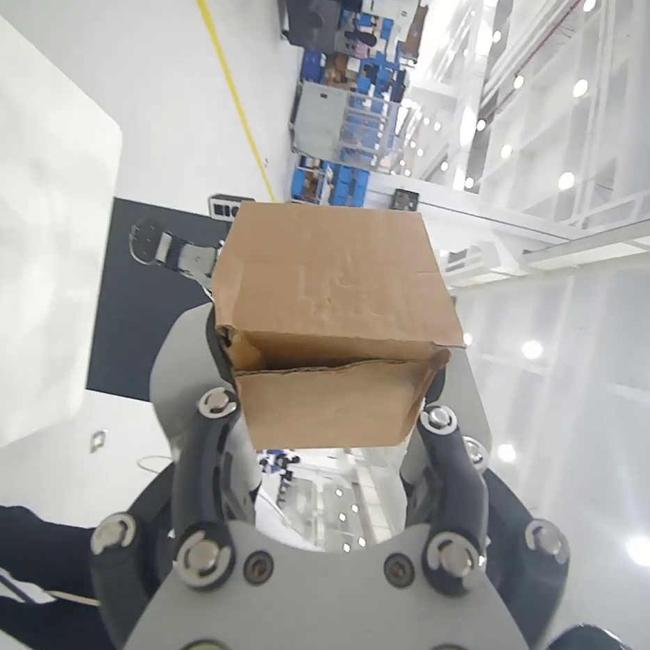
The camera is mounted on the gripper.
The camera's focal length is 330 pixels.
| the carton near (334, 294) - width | 7 centimeters |
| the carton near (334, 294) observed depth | 11 centimeters |
